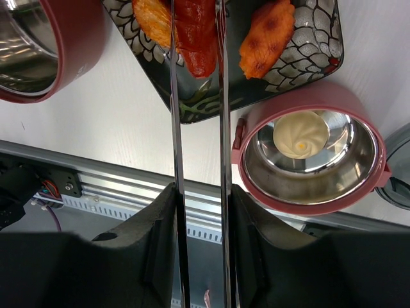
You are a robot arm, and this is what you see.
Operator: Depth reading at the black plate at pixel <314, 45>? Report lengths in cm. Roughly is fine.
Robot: 23 centimeters
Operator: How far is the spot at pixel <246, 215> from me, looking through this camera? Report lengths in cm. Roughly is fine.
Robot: 10 centimeters
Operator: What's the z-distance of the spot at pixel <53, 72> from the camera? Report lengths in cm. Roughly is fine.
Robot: 27 centimeters
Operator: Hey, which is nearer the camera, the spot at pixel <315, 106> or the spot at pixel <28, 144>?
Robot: The spot at pixel <315, 106>
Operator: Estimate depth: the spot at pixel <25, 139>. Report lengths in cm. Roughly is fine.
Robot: 43 centimeters
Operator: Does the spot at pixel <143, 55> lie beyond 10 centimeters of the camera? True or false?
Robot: True
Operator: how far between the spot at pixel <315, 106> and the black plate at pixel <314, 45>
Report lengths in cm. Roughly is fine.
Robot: 6 centimeters
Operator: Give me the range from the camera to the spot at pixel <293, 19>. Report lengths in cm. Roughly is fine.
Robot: 22 centimeters
